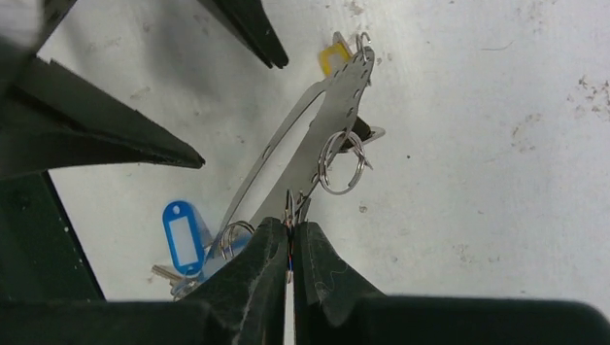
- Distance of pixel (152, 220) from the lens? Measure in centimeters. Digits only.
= 28.1
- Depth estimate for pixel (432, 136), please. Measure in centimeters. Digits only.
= 26.4
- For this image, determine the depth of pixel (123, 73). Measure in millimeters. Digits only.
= 252
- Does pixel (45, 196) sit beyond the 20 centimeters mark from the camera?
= Yes.
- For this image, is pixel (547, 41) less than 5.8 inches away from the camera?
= No.
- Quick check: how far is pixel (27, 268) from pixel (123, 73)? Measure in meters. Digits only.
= 0.159
